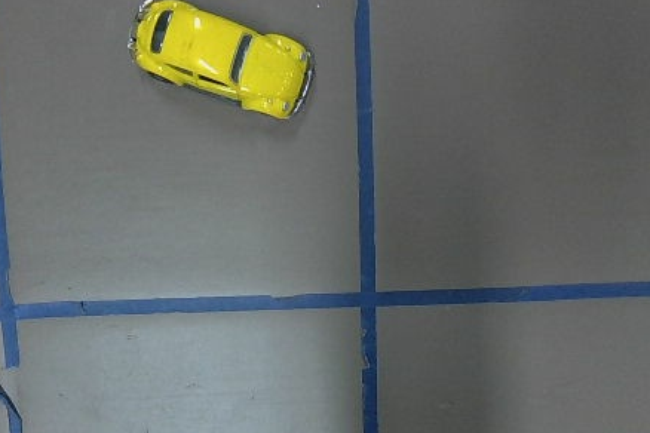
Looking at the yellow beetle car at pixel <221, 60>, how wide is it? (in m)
About 0.045 metres.
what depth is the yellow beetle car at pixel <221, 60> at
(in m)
Roughly 0.414 metres.
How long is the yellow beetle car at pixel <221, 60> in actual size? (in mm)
Looks like 114 millimetres.
